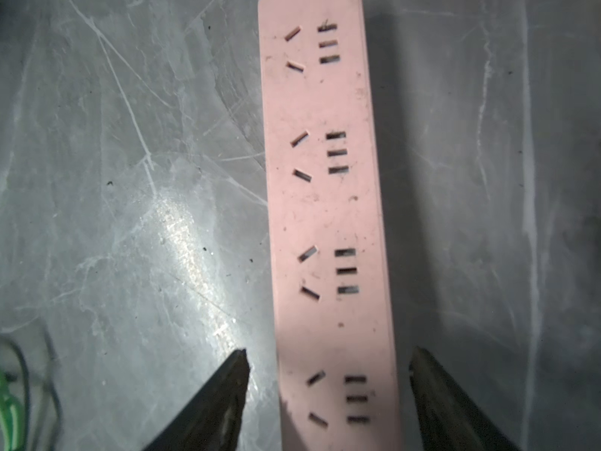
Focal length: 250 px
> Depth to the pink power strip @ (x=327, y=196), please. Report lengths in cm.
That's 8.9 centimetres.
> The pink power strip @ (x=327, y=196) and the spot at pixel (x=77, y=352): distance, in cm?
My estimate is 16.2 centimetres.
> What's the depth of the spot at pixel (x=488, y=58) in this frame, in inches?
Looks like 4.4 inches.
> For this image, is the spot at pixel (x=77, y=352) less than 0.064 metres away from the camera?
no
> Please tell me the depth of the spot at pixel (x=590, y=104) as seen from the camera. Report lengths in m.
0.102 metres.
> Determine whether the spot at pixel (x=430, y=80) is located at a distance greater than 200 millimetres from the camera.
no
